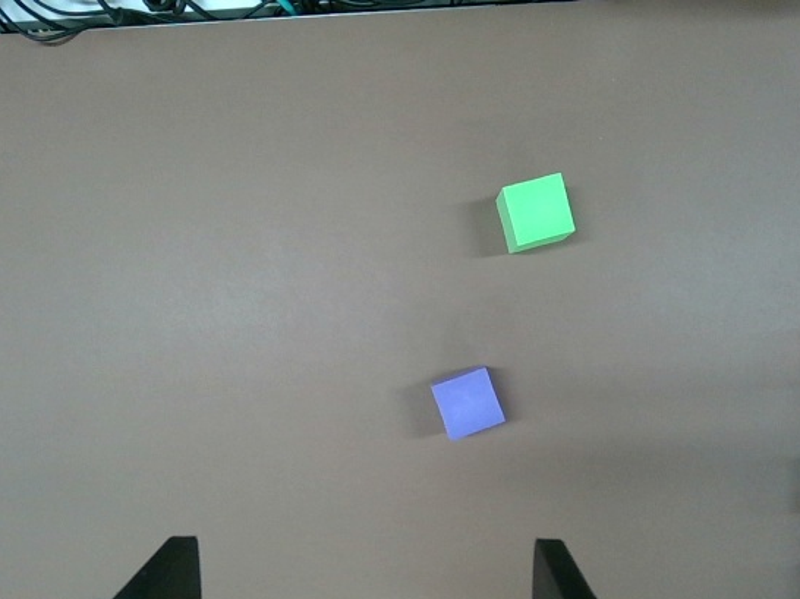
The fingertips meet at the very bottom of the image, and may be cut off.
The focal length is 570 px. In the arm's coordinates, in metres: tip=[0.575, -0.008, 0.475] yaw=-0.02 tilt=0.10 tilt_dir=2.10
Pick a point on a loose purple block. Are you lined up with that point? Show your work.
Loose purple block: pixel (468, 403)
Going straight down, the gripper lands at: (417, 412)
Gap right in the image ≈ 0.054 m
Gap up in the image ≈ 0.014 m
Image right, in the arm's axes = (cos(yaw), sin(yaw)) = (cos(-0.02), sin(-0.02)) = (1.000, -0.020)
Image up, in the arm's axes = (-sin(yaw), cos(yaw)) = (0.020, 1.000)
Move = gap right · image right + gap up · image up = 0.054 · (1.000, -0.020) + 0.014 · (0.020, 1.000) = (0.054, 0.013) m
Goal = tip + move = (0.575, -0.008) + (0.054, 0.013) = (0.629, 0.005) m
Distance to move = √(0.054² + 0.013²) = 0.056 m
Lined up (within 0.02 m)? 0.056 ≥ 0.02, so no
